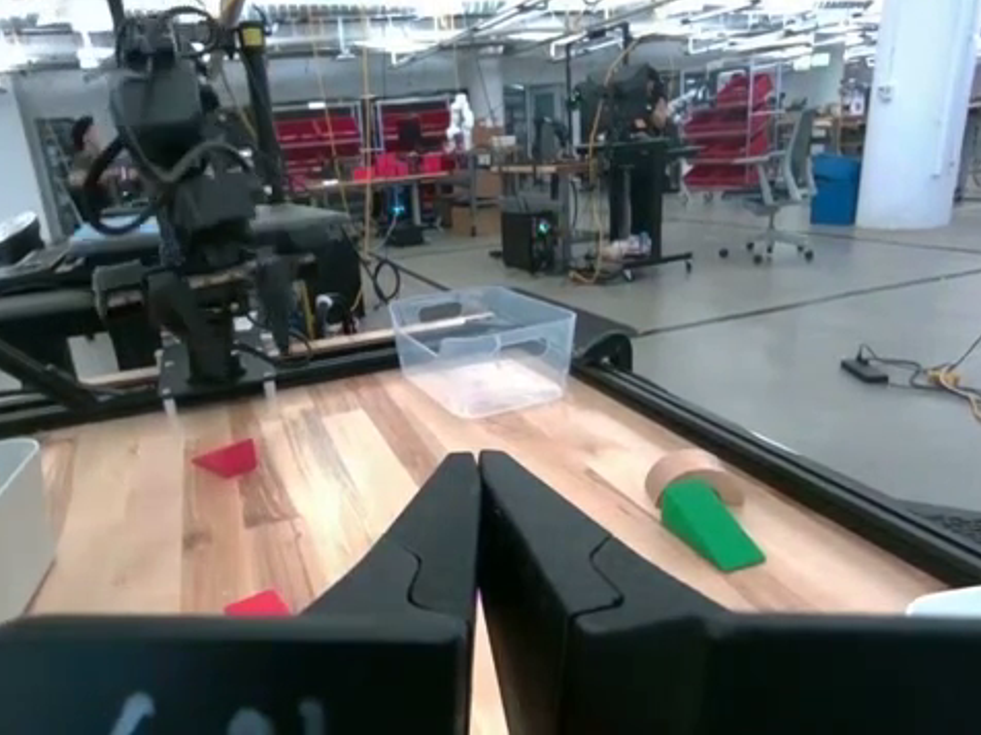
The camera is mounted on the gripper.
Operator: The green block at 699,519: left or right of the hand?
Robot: right
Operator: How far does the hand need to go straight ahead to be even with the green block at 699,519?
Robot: 257 millimeters
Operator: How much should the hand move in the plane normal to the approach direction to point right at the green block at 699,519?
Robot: right: 166 millimeters / down: 178 millimeters
